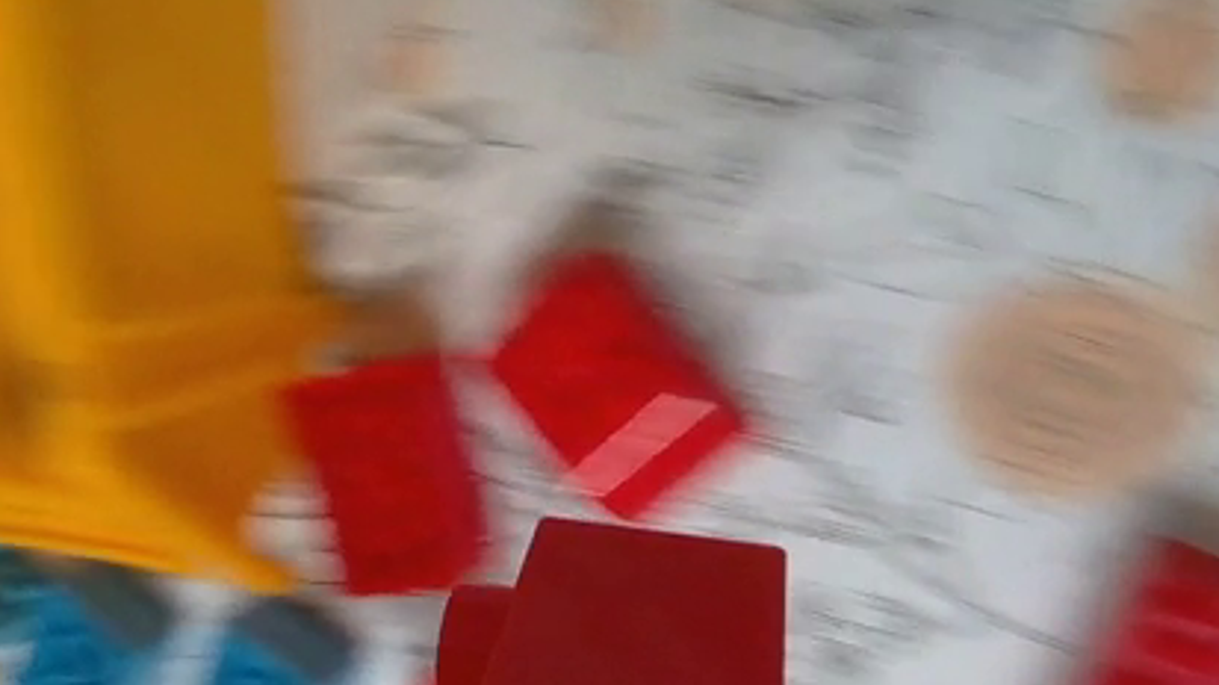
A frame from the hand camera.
How wide do my fingers need to spread to hold the red lego located at [609, 382]?
44 millimeters.
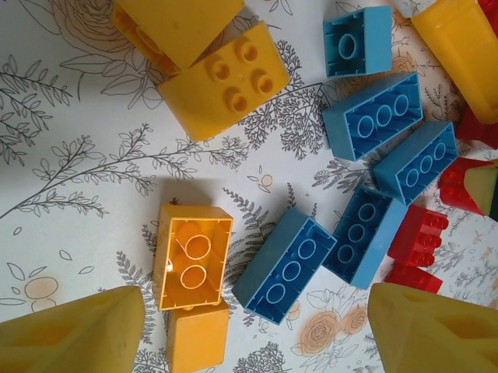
How wide do my fingers need to spread to hold the orange-yellow lego located at [239, 77]?
30 millimeters.
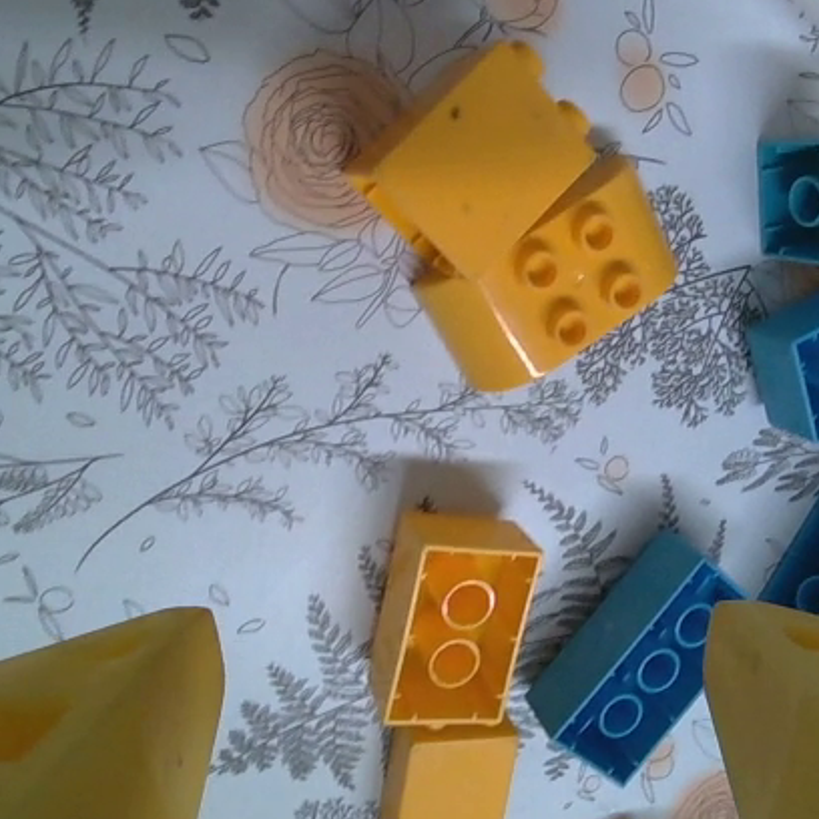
How wide do my fingers need to spread to hold the orange-yellow brick located at [460, 573]?
35 millimeters.
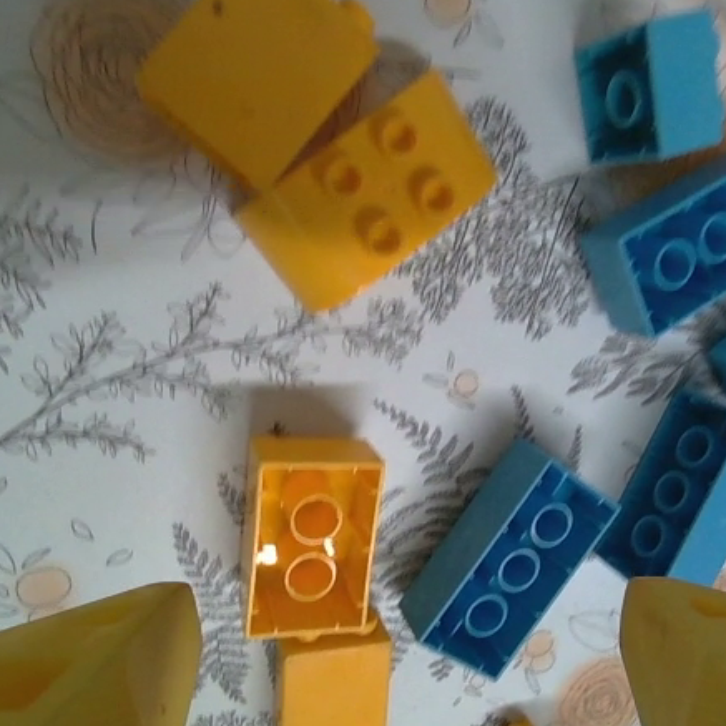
How wide do my fingers need to spread to hold the yellow brick located at [407, 170]?
31 millimeters.
